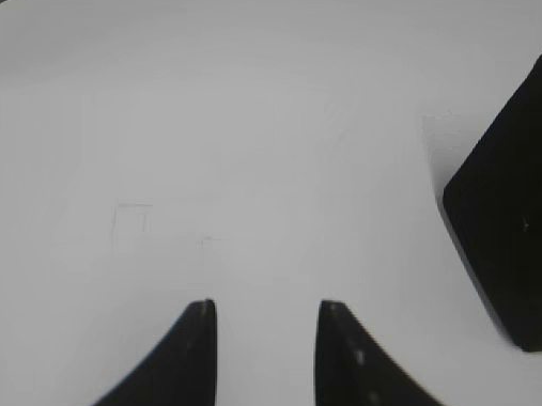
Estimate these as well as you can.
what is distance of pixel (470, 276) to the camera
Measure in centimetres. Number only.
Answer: 37.9
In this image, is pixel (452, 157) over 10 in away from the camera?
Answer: yep
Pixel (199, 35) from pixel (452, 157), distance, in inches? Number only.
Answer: 11.8
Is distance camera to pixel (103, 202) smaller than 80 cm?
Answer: yep
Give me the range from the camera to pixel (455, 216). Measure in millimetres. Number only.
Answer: 403
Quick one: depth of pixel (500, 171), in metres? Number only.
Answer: 0.352
